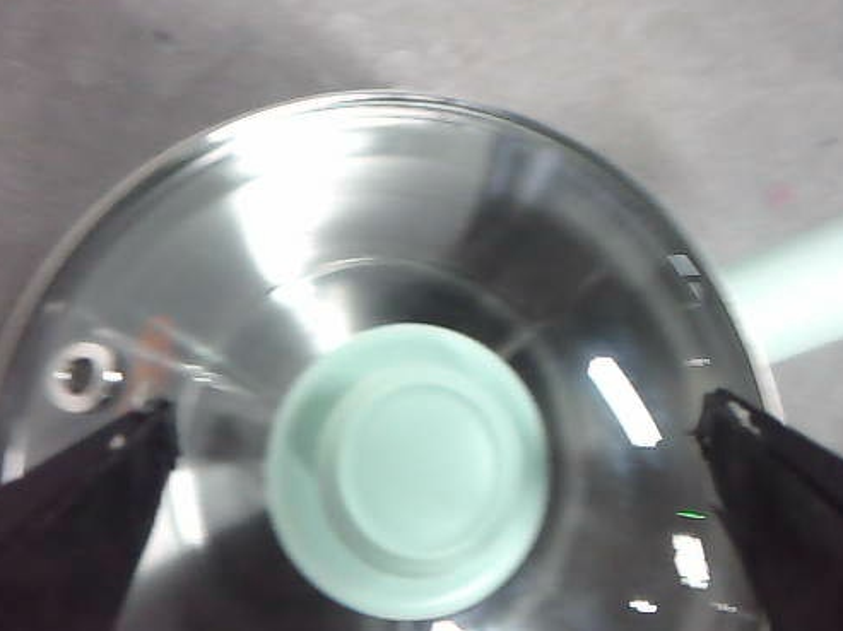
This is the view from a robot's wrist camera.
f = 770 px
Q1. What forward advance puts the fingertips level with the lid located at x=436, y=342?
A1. 0.9 cm along the approach axis.

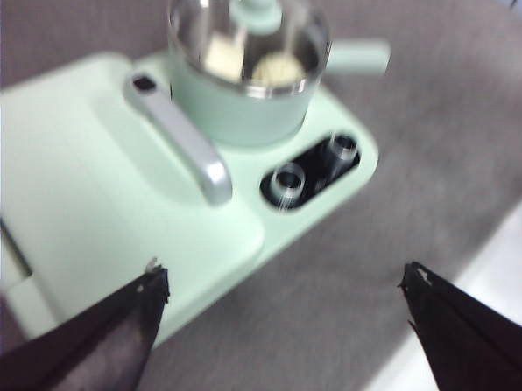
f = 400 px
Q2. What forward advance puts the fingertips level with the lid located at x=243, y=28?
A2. 28.0 cm along the approach axis.

